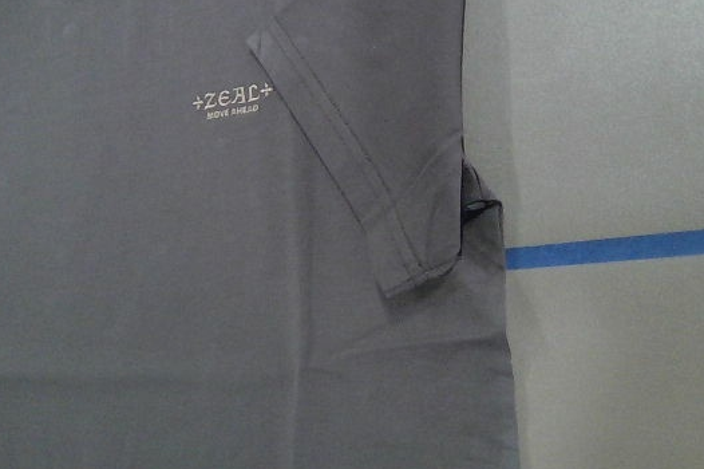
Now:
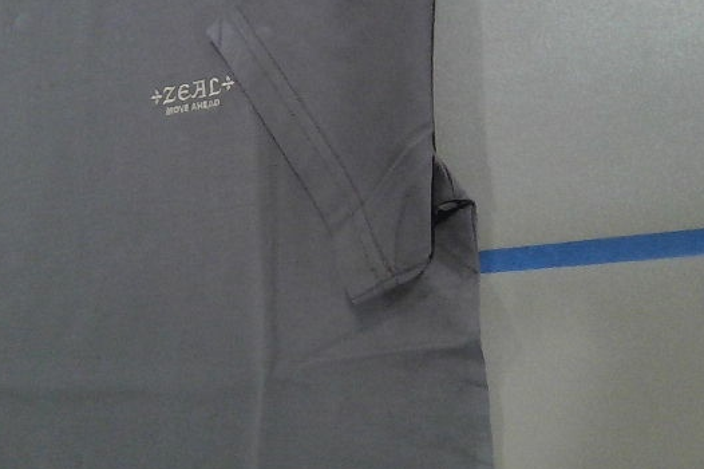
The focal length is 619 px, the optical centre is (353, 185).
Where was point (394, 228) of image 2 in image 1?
[425, 226]
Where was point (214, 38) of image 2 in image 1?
[254, 47]
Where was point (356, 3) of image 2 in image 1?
[389, 15]
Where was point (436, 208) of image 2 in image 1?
[465, 207]
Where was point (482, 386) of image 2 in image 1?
[508, 376]
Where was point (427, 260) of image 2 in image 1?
[456, 257]
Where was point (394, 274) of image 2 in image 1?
[425, 269]
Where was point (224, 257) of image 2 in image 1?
[261, 254]
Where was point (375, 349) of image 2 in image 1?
[405, 340]
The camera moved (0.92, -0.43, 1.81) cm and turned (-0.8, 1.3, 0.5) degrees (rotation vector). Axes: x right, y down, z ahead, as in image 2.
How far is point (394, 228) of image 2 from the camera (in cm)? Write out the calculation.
Match in image 1: (425, 226)
Lens distortion: small
Corrected for the turn = (425, 226) rotated by (0.8, -1.3, -0.5) degrees = (411, 217)
Disparity in x = 411 - 394 = 17 px
Pixels from centre = 411 - 353 = 58 px
Depth = (focal length * move right - pixels from centre * move ahead) / disparity = (619 * 0.92 - 58 * 1.81) / 17 = (569.48 - 104.98) / 17 = 464.5 / 17 = 27.3 cm
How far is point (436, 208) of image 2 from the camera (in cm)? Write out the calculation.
Match in image 1: (465, 207)
Lens distortion: small
Corrected for the turn = (465, 207) rotated by (0.8, -1.3, -0.5) degrees = (451, 197)
Disparity in x = 451 - 436 = 15 px
Pixels from centre = 451 - 353 = 98 px
Depth = (focal length * move right - pixels from centre * move ahead) / disparity = (619 * 0.92 - 98 * 1.81) / 15 = (569.48 - 177.38) / 15 = 392.1 / 15 = 26.1 cm
